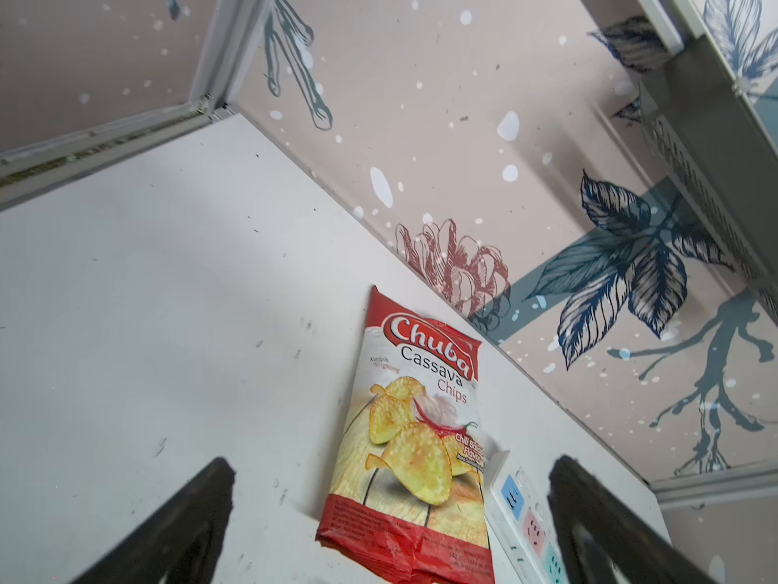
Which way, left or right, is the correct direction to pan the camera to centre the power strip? right
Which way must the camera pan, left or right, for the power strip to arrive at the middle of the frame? right
